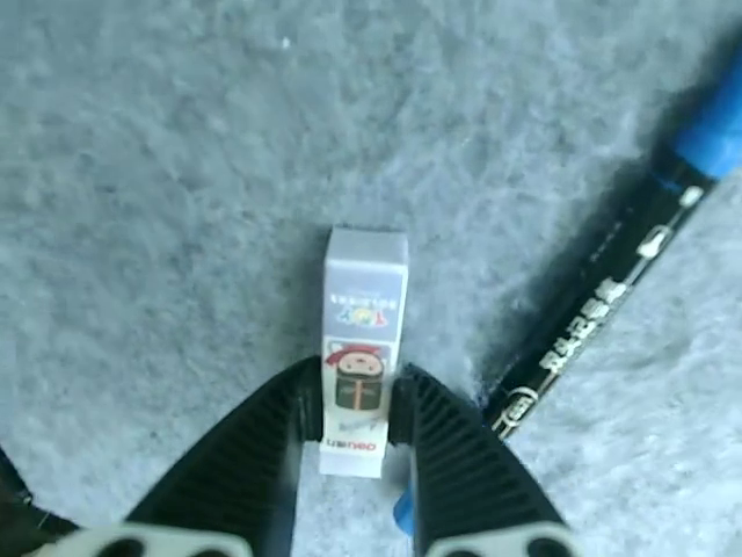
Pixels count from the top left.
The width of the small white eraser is 1.6 cm.
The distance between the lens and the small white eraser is 9.8 cm.
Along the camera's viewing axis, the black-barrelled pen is 10.6 cm out.
